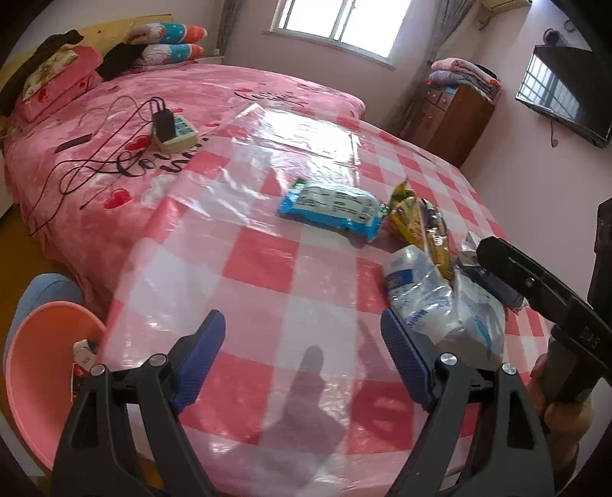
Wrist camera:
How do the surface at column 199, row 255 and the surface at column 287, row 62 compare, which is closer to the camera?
The surface at column 199, row 255
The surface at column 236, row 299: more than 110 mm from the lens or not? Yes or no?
Yes
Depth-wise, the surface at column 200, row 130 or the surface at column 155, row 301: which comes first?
The surface at column 155, row 301
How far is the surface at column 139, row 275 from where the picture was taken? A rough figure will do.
~134 mm
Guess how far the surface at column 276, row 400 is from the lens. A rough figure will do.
~123 mm
